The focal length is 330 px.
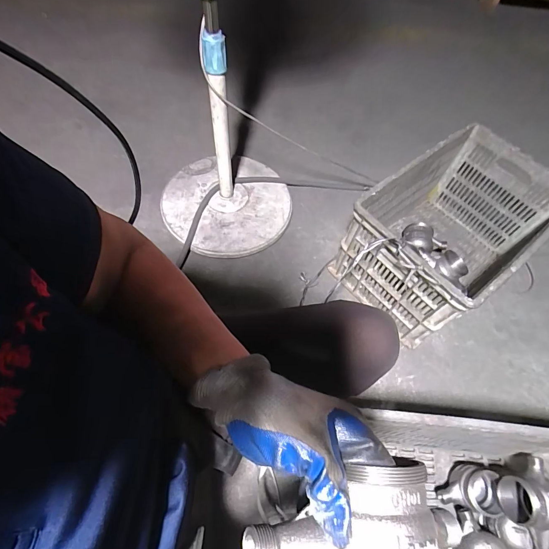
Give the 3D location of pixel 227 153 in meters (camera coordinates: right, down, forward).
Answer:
(-0.117, -0.293, 0.837)

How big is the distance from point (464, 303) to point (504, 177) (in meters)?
0.447

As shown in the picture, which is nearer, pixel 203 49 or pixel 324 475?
pixel 324 475

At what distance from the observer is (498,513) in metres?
0.592

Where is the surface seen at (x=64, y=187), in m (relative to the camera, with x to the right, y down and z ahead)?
(-0.147, -0.060, 0.236)

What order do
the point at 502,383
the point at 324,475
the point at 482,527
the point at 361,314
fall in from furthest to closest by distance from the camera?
the point at 502,383 > the point at 482,527 > the point at 361,314 > the point at 324,475

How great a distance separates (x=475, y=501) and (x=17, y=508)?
30.02 inches

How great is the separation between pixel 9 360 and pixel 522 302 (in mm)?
1108

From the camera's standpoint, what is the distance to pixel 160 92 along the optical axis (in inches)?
43.79

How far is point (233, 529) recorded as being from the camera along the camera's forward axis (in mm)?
620

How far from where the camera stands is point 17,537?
13.6 centimetres

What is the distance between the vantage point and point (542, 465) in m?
0.593

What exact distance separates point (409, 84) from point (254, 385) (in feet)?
4.629

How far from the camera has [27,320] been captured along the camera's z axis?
148 millimetres

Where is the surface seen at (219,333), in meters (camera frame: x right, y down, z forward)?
(-0.043, 0.047, 0.257)

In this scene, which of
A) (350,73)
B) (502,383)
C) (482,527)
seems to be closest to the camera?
(482,527)

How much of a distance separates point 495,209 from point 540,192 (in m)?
0.110

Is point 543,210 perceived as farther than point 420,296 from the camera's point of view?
Yes

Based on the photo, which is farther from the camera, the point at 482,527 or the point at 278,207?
the point at 278,207

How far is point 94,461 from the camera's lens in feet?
0.534

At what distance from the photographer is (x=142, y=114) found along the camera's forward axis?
109.5 centimetres

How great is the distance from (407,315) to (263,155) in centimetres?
64.9

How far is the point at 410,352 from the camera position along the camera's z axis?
0.826 m
